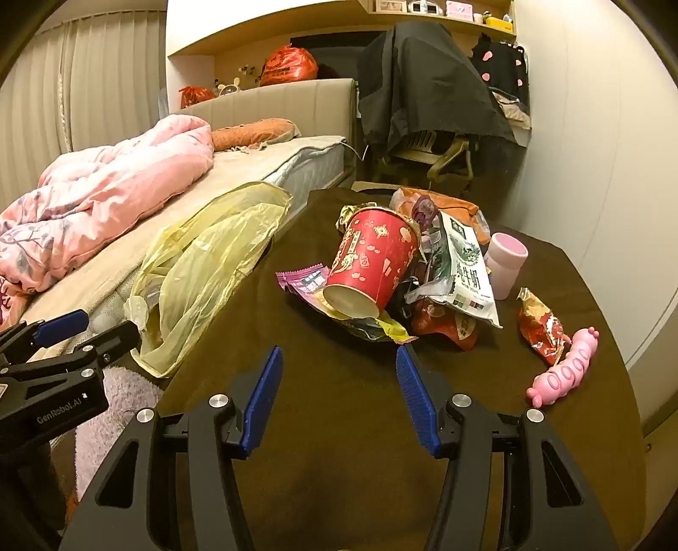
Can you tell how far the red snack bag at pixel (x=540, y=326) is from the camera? 21.0 cm
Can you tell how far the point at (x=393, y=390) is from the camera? 18.9 cm
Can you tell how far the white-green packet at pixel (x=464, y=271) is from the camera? 23.8 cm
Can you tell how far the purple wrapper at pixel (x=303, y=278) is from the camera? 25.8 cm
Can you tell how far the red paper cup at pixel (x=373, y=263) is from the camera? 20.2 cm
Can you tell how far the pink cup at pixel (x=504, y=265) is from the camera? 25.4 cm
